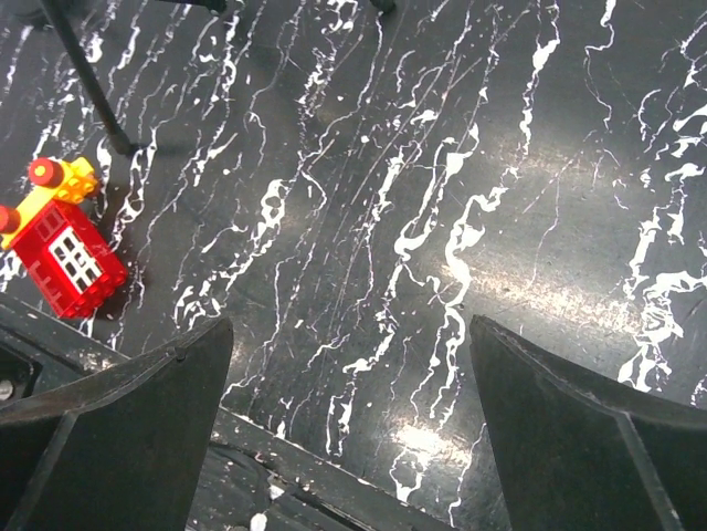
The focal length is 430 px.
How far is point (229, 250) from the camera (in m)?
0.392
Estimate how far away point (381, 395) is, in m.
0.329
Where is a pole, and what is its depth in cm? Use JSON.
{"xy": [118, 138], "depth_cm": 43.1}
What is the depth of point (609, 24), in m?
0.327
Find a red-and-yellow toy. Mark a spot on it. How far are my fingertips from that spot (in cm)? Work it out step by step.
Where the fingertips would meet: at (349, 327), depth ≈ 14.9 cm
Red-and-yellow toy: at (70, 262), depth ≈ 43.6 cm
Ahead = object depth − fingertip depth = 43.6 − 14.9 = 28.7 cm
Right of the fingertips ≈ -28.7 cm
Down from the fingertips ≈ -2.7 cm
Distance = √(ahead² + right² + down²) = √(28.7² + (-28.7)² + (-2.7)²) = 40.7 cm
